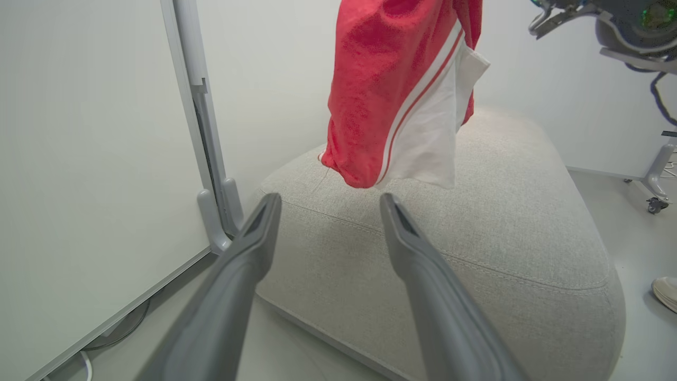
<question>Would you say the spot at pixel column 461, row 214 or the spot at pixel column 302, row 188 is farther from the camera?</question>
<answer>spot at pixel column 302, row 188</answer>
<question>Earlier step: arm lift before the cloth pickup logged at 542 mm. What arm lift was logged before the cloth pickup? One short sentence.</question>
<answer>The arm lift was logged at 542 mm.</answer>
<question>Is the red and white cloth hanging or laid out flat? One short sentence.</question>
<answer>The red and white cloth is hanging down.</answer>
<question>Depth reading at the partition post at pixel column 206, row 132? Use cm. No need to be exact. Leave out the unit.</question>
<answer>62</answer>
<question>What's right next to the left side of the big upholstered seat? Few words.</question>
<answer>a white panel with a grey post</answer>
<question>Give the depth of the seat at pixel column 503, row 222 relative to the camera. Use cm. No need to be exact. Leave out the unit.</question>
<answer>32</answer>
<question>What's the straight distance from the seat at pixel column 503, row 222 over to the partition post at pixel column 206, row 132? Use cm. No need to be exact. Leave out the unit.</question>
<answer>63</answer>
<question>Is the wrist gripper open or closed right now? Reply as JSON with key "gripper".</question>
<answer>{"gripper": "open"}</answer>
